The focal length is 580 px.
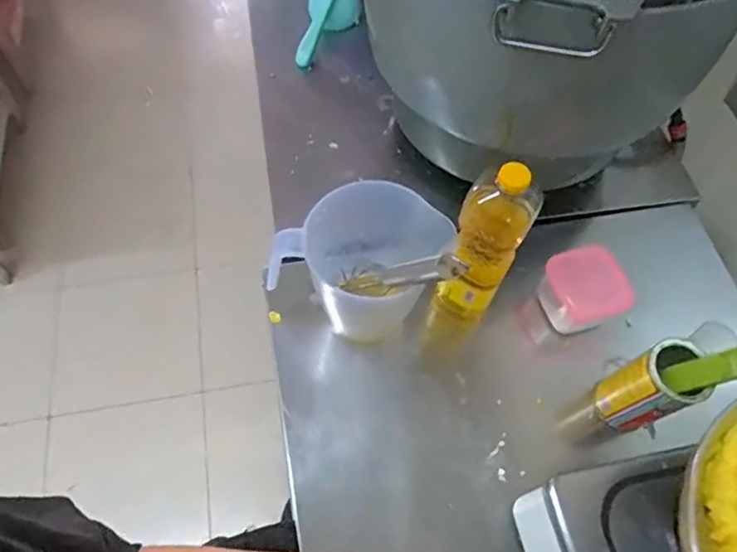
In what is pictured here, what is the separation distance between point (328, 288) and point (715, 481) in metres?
0.46

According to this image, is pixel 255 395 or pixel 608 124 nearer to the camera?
pixel 608 124

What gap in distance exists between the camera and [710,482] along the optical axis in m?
0.53

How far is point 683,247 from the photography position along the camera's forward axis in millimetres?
876

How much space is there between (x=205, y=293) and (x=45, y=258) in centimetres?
49.8

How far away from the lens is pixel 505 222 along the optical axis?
0.62 meters

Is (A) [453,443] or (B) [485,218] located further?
(A) [453,443]

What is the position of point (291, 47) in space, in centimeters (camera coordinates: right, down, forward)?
(-14.3, -42.5, 107.1)

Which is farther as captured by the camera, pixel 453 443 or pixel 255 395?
pixel 255 395

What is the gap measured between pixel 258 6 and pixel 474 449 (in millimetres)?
939

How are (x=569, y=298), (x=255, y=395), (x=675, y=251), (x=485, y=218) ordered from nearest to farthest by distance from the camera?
(x=485, y=218) → (x=569, y=298) → (x=675, y=251) → (x=255, y=395)

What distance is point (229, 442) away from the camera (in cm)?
142.5

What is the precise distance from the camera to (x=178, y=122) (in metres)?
2.11

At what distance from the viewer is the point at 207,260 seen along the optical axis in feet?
5.92

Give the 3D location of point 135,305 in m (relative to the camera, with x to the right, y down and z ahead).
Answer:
(-0.735, 0.093, 1.817)

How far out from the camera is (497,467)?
0.69 m

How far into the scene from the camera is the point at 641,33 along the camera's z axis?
0.68 m

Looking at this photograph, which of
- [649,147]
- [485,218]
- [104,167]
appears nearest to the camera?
[485,218]

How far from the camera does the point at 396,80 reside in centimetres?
84.7

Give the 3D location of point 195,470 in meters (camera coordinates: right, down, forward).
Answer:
(-0.417, 0.469, 1.387)

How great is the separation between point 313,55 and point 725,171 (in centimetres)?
76.7

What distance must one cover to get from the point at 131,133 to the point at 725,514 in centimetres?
215.5

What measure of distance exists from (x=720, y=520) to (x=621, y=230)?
0.48 meters
